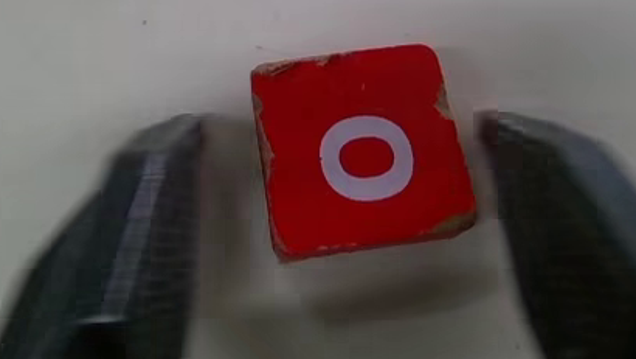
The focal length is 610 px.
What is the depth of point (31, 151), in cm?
9.7
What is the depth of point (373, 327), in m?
0.090
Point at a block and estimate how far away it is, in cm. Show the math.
Pixel: (363, 157)
Edges: (262, 164), (457, 136)
Apparent size = √((457 - 262)² + (164 - 136)²) = 197 px
Physical size ≈ 3.0 cm
Distance from the camera = focal length · physical size / apparent size = 610 · 3.0 / 197 = 9.3 cm
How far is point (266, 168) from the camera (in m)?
0.091
